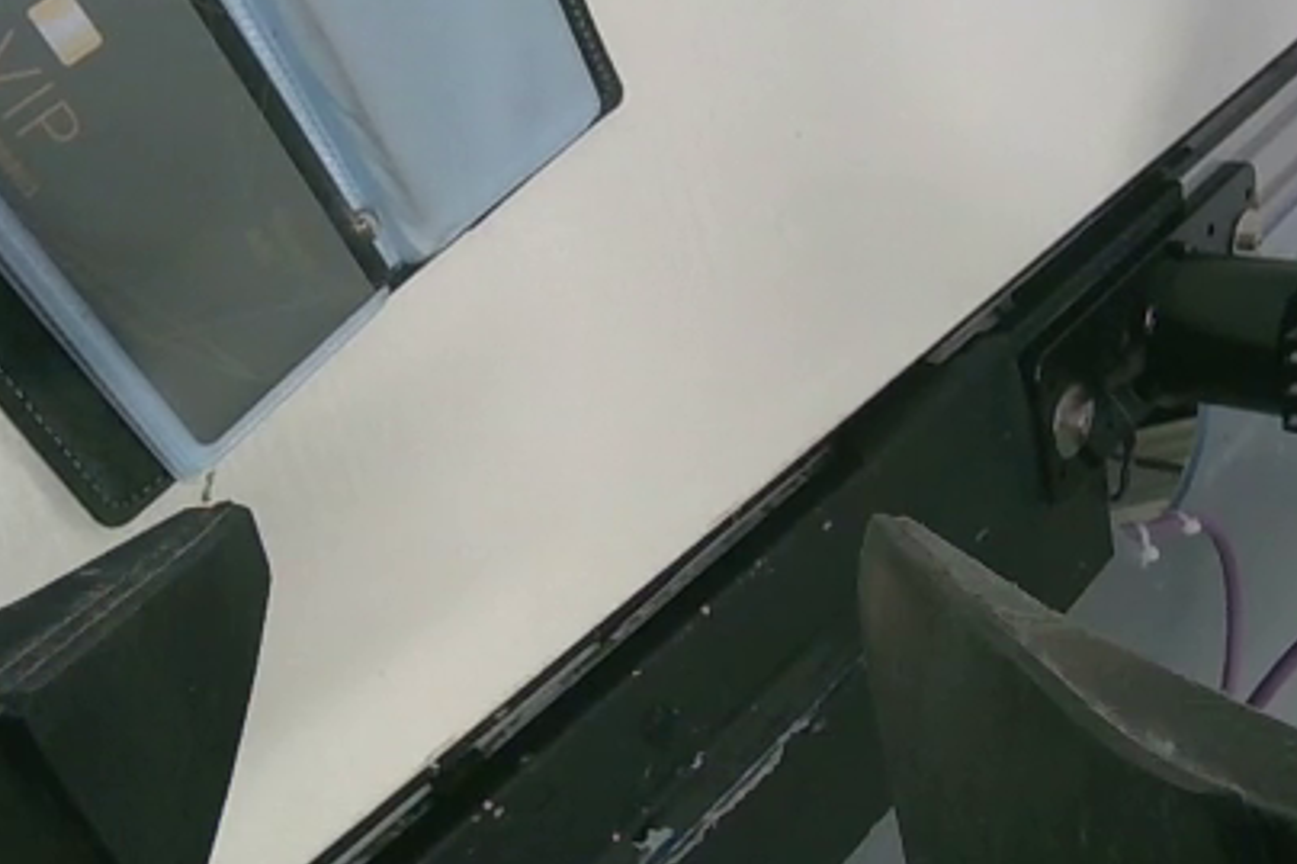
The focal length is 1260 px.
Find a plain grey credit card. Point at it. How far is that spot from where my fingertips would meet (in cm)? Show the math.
Where the fingertips would meet: at (556, 528), depth: about 15.0 cm
Plain grey credit card: at (101, 88), depth: about 21.7 cm
Ahead = object depth - fingertip depth = 21.7 - 15.0 = 6.7 cm
Right of the fingertips: about -8.1 cm
Down from the fingertips: about -6.9 cm
Distance = sqrt(ahead^2 + right^2 + down^2) = sqrt(6.7^2 + (-8.1)^2 + (-6.9)^2) = 12.6 cm
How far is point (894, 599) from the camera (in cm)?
12.9
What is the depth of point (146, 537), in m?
0.127
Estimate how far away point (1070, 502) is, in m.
0.506
